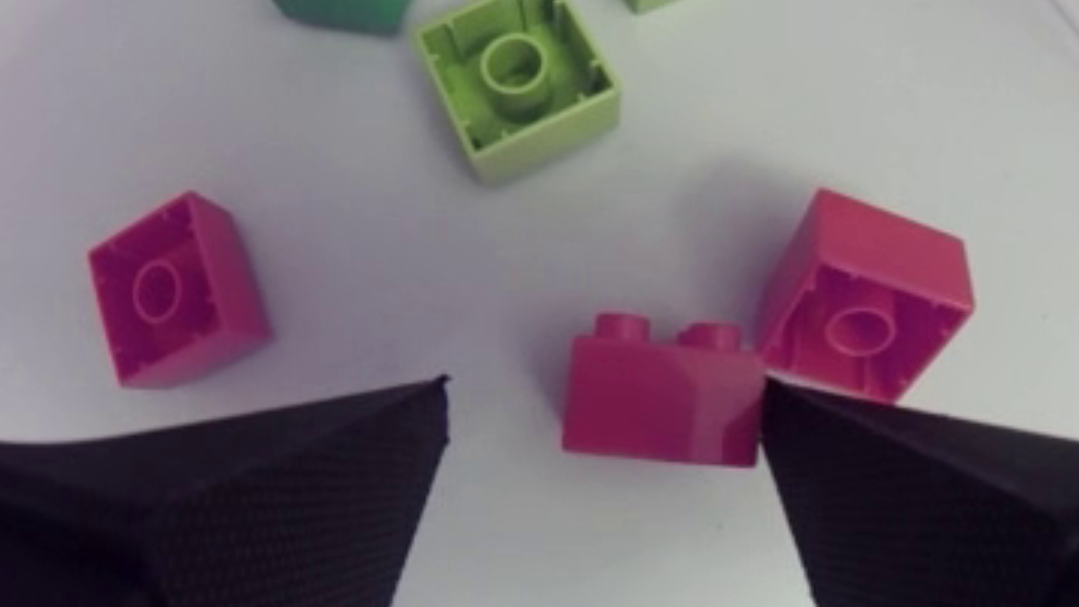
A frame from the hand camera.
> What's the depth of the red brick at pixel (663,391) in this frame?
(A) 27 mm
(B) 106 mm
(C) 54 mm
(B)
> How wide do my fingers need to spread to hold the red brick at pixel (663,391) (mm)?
20 mm
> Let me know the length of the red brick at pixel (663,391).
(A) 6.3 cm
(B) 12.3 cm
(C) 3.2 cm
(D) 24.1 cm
(C)
